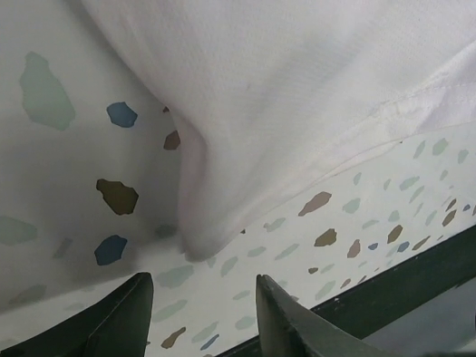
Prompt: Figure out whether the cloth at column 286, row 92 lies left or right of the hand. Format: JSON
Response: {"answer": "right"}

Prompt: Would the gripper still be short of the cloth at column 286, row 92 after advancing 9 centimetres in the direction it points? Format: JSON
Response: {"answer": false}

